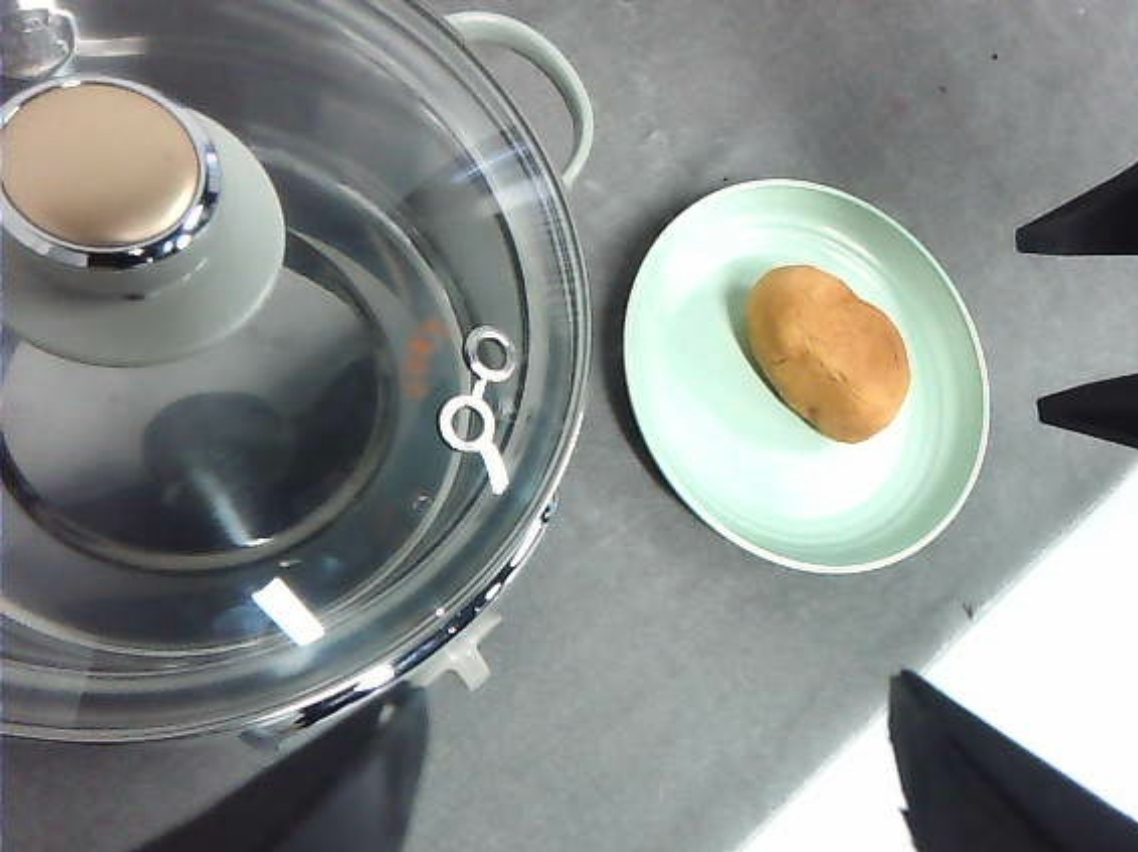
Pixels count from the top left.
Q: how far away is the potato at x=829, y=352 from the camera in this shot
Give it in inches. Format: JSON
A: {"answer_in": 17.2}
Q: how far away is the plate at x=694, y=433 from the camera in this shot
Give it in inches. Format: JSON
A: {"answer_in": 17.6}
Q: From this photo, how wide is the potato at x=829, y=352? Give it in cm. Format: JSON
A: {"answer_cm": 6.3}
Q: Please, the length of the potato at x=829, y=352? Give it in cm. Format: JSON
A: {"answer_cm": 9.5}
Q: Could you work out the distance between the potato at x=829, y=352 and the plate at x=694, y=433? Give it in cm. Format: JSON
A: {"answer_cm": 7.5}
